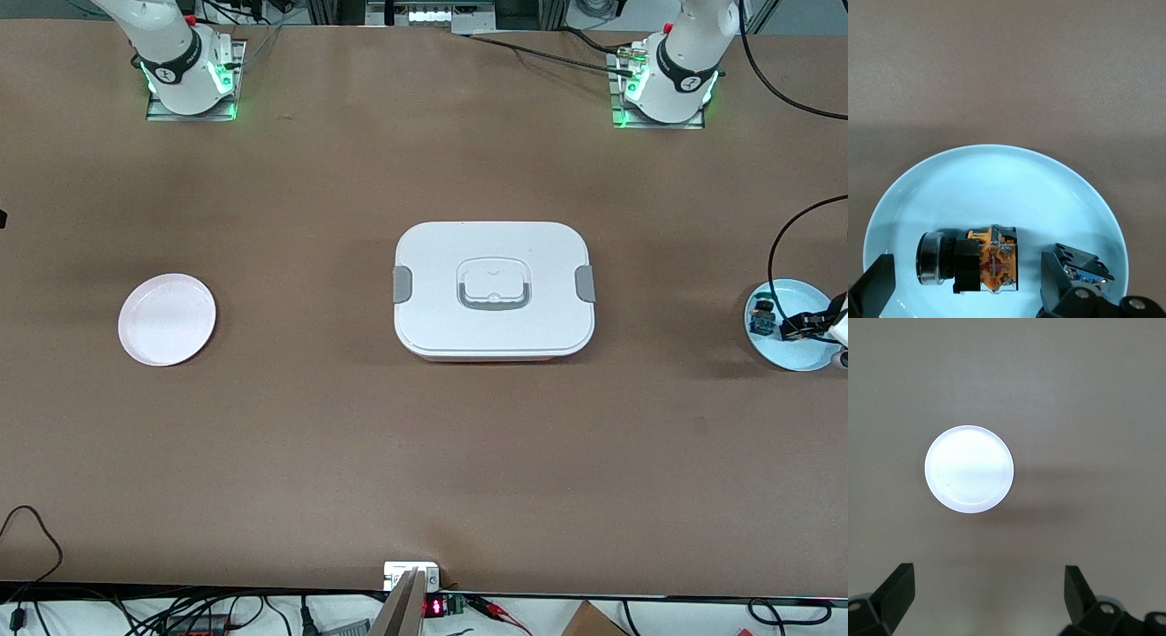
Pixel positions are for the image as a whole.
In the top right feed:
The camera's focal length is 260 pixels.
> Along the gripper's pointing direction, would the light blue plate near [990, 179] lie beyond a 0.01 metres advance?
yes
> Need depth of the orange switch near [983, 260] from the camera. Answer in metres. Number only.
0.165
> sideways move needed to align with the black-and-blue component near [1083, 268] in metres? Number only. Positive means right.
0.074
